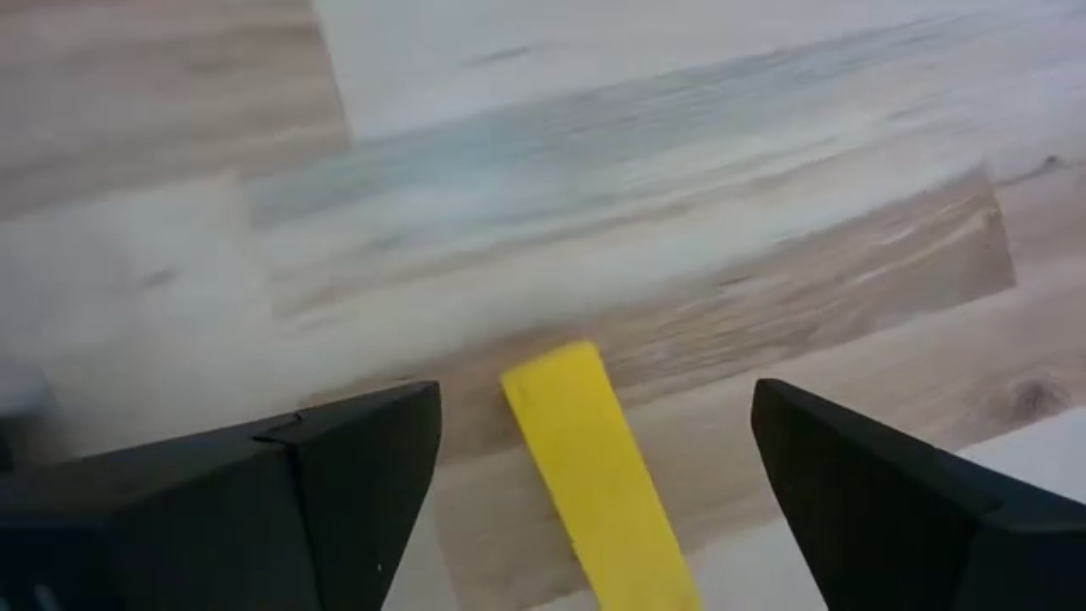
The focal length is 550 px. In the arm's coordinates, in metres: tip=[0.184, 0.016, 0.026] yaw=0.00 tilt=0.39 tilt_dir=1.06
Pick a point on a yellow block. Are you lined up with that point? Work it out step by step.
Yellow block: at (560, 392)
Where the gripper would land: (566, 384)
Error right in the image ~ -0.002 m
Error up in the image ~ -0.002 m
Image right, in the arm's axes = (cos(yaw), sin(yaw)) = (cos(0.00), sin(0.00)) = (1.000, 0.000)
Image up, in the arm's axes = (-sin(yaw), cos(yaw)) = (0.000, 1.000)
Move = error right * image right + error up * image up = -0.002 * (1.000, 0.000) + (-0.002) * (0.000, 1.000) = (-0.002, -0.002) m
New position = tip + move = (0.184, 0.016) + (-0.002, -0.002) = (0.182, 0.014) m
Distance to move = sqrt((-0.002)**2 + (-0.002)**2) = 0.003 m
Lined up (within 0.02 m)? 0.003 < 0.02, so yes
